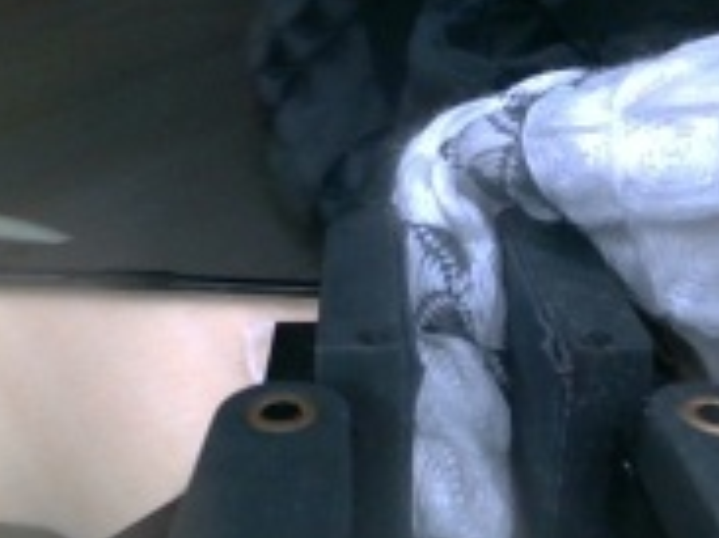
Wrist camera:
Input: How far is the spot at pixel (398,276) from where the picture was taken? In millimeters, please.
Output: About 88 millimeters
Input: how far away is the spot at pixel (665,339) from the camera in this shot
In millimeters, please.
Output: About 84 millimeters
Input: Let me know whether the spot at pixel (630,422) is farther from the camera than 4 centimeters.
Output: Yes
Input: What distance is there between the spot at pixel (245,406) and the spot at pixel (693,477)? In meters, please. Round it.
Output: About 0.04 meters
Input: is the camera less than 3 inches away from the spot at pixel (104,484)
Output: No
